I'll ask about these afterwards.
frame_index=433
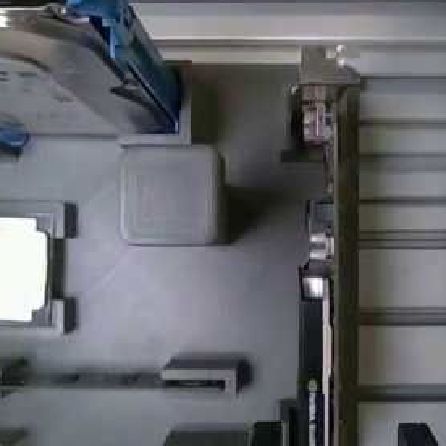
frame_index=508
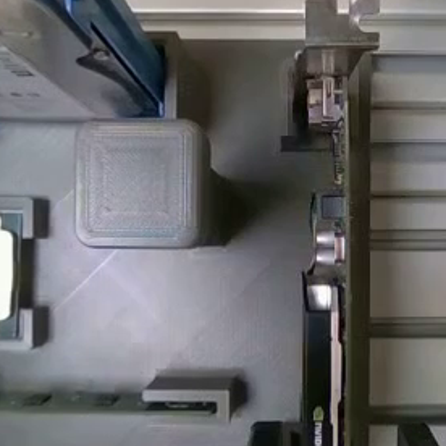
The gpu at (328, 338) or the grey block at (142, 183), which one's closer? the grey block
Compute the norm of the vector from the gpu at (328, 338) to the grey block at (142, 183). 9.0 centimeters
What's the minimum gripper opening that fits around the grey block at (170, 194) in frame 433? 2.9 centimeters
